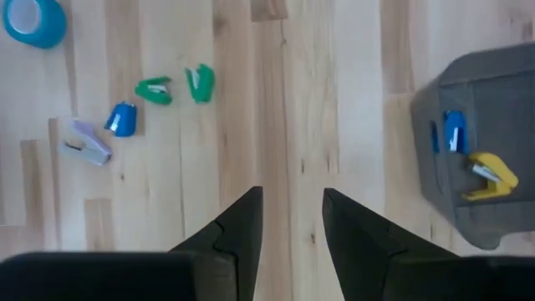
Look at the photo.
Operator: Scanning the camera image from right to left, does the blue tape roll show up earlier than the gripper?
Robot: no
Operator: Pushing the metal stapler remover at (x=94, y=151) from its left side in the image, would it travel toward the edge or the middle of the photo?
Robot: the middle
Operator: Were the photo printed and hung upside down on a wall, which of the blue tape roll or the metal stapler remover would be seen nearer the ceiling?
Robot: the metal stapler remover
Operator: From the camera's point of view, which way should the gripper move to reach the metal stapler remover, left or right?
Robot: left
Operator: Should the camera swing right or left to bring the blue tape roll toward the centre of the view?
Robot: left
